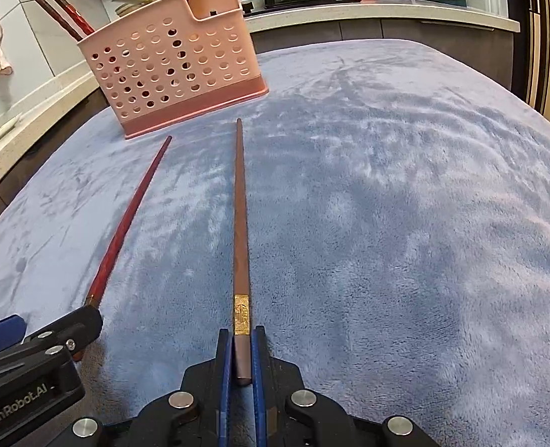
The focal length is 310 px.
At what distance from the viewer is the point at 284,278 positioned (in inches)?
5.51

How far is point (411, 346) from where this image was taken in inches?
4.06

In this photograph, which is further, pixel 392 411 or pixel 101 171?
pixel 101 171

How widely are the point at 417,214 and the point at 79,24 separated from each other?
1.208 feet

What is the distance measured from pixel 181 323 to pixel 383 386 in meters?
0.092

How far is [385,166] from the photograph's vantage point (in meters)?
0.185

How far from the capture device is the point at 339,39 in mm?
726

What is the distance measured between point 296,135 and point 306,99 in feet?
0.256

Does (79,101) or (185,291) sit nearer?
(185,291)

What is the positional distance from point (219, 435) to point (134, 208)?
0.620 ft

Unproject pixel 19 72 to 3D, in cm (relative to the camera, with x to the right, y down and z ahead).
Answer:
(-76.4, -51.4, 63.6)

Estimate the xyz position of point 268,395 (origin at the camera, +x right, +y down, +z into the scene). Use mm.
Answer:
(-1, 47, 76)

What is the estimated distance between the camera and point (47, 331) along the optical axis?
0.333 ft

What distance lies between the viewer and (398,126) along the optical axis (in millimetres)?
220

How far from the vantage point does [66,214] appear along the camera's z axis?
247mm

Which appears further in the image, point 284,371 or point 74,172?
point 74,172

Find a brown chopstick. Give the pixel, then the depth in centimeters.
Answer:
(240, 226), 16.9 centimeters

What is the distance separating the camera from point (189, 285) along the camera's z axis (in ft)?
0.490
